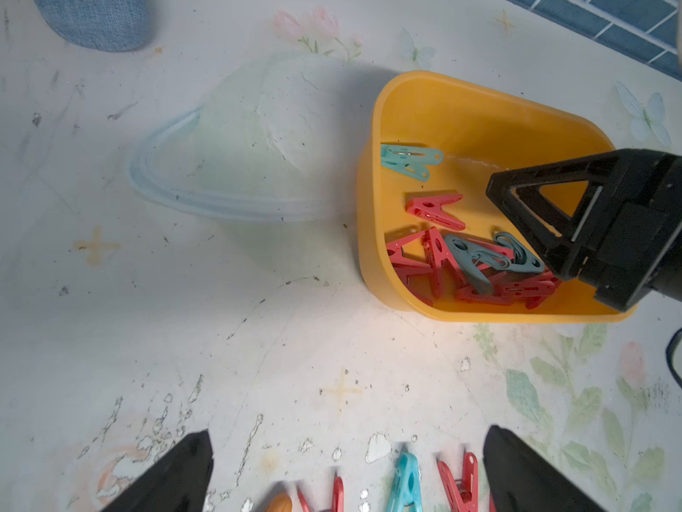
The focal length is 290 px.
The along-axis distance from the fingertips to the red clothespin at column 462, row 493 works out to 0.070 meters.
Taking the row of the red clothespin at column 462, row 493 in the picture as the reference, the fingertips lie above it.
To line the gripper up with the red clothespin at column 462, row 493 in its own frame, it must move 0.166 meters down.
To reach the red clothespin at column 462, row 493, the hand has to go right.
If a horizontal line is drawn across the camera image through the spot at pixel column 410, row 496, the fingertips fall above it.
